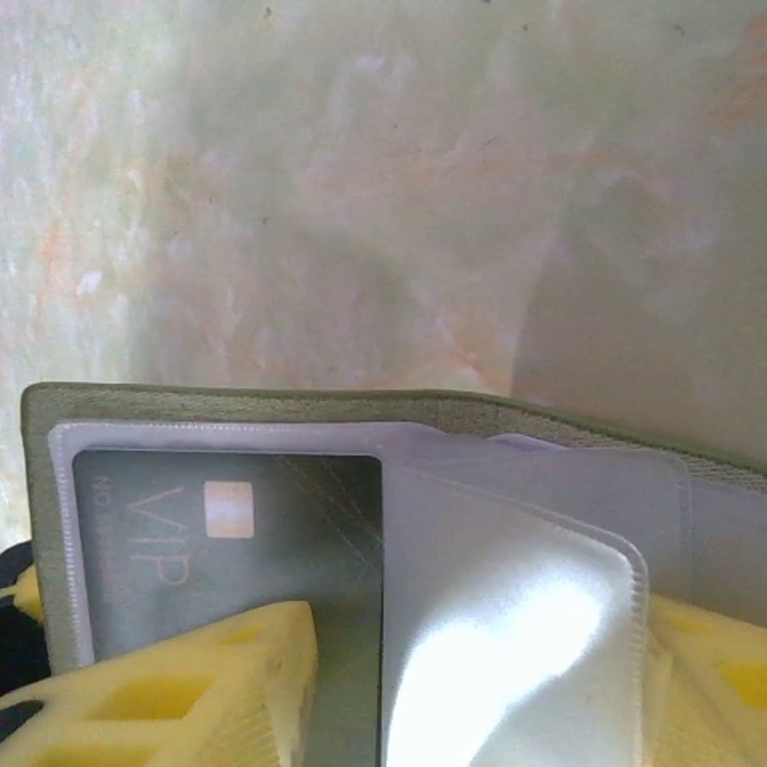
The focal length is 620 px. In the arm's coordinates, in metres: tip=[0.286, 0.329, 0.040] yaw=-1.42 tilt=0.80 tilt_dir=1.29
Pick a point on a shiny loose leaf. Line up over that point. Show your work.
Shiny loose leaf: pixel (512, 623)
Where the gripper would land: (469, 624)
Error right in the image ≈ 0.007 m
Error up in the image ≈ 0.002 m
Image right, in the arm's axes = (cos(yaw), sin(yaw)) = (cos(-1.42), sin(-1.42)) = (0.150, -0.989)
Image up, in the arm's axes = (-sin(yaw), cos(yaw)) = (0.989, 0.150)
Move = error right * image right + error up * image up = 0.007 * (0.150, -0.989) + 0.002 * (0.989, 0.150) = (0.003, -0.007) m
Goal = tip + move = (0.286, 0.329) + (0.003, -0.007) = (0.289, 0.322) m
Length of the move = sqrt(0.003^2 + (-0.007)^2) = 0.008 m
Already lined up (within 0.02 m)? 0.008 < 0.02, so yes
